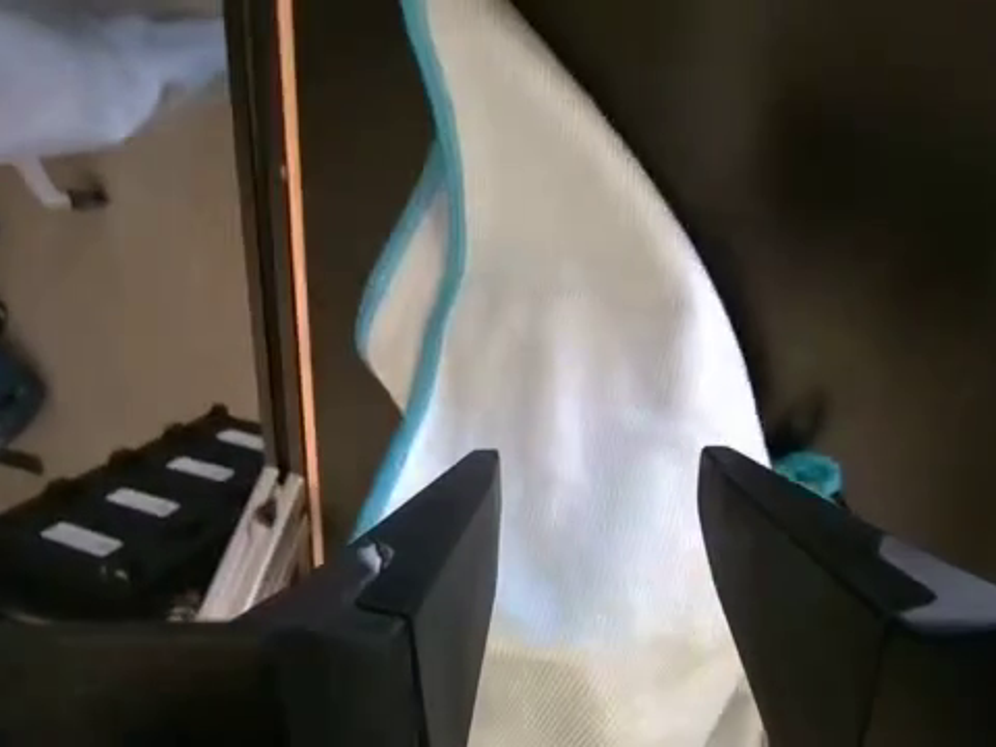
Input: Report the distance the pale blue microfiber towel at pixel column 577, row 395 lies ahead of the fingertips along the gripper's heading. Measure in mm.
Output: 69 millimeters.
Input: Work out how far left or right the pale blue microfiber towel at pixel column 577, row 395 is from the claw. Measure in mm.
Output: Left 4 millimeters.
